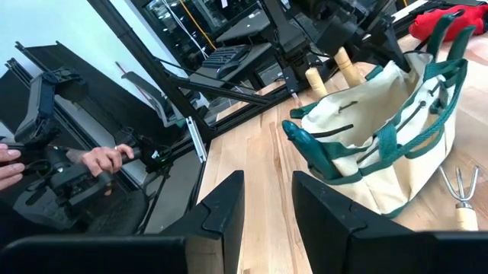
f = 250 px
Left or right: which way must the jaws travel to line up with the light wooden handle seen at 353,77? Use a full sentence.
With respect to the fingers, the light wooden handle seen at 353,77 is located on the right.
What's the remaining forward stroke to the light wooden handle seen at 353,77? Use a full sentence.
The approach depth from the fingertips to the light wooden handle seen at 353,77 is about 286 millimeters.
